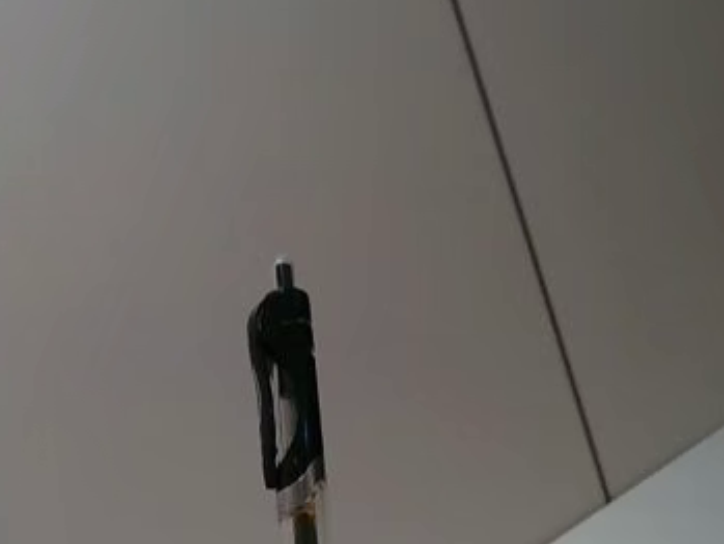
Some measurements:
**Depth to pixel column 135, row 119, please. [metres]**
It's 0.454 metres away.

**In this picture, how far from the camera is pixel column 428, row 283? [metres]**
Depth: 0.548 metres.

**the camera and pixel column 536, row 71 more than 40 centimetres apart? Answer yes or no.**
yes

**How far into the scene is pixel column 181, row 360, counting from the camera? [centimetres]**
Maybe 47.2 centimetres.

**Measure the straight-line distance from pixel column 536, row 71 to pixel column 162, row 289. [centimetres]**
Around 29.8 centimetres, point to point.

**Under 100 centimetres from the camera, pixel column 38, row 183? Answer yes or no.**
yes

